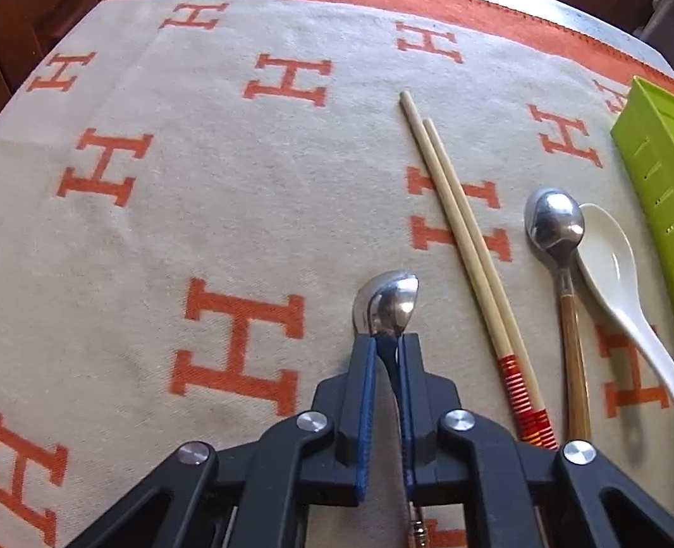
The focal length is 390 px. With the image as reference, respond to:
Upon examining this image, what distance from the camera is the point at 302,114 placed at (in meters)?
0.188

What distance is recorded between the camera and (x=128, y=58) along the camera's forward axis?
20.2 centimetres

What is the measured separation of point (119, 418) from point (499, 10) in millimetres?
407

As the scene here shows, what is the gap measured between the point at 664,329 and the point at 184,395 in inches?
8.91

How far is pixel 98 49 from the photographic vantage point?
0.207 meters

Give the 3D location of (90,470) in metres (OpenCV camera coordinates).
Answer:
(-0.093, 0.073, 0.109)

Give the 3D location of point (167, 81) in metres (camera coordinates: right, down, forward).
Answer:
(-0.103, -0.108, 0.193)

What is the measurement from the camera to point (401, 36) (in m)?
0.232

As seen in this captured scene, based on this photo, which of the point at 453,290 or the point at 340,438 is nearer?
the point at 340,438

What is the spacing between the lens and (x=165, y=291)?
142 mm

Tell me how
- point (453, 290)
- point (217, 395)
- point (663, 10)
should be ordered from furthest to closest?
point (663, 10) → point (453, 290) → point (217, 395)

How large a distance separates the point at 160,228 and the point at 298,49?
0.470ft

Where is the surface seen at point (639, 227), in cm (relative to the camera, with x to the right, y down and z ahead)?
(17.8, -2.4, 17.9)

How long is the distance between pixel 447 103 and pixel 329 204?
0.102 metres

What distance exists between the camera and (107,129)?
17.5 cm

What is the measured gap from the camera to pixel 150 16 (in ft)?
0.743

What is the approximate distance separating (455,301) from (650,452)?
124 mm

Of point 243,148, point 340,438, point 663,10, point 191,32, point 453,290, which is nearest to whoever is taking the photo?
point 340,438

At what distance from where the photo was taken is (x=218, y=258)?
150 millimetres

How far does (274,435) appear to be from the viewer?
0.081m

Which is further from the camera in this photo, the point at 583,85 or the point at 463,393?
the point at 583,85

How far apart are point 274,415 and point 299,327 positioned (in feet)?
0.111

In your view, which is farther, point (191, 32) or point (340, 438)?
point (191, 32)
